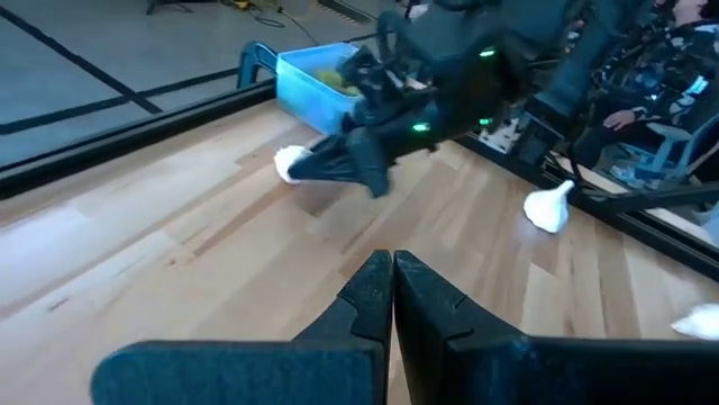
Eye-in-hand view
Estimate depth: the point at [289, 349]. 3.4 cm
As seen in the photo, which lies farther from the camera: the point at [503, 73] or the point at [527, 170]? the point at [527, 170]
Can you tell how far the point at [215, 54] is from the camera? 252.5 cm
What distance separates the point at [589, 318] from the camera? 38.4 cm
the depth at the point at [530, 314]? 36.3 cm
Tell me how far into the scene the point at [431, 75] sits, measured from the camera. 28.5 cm
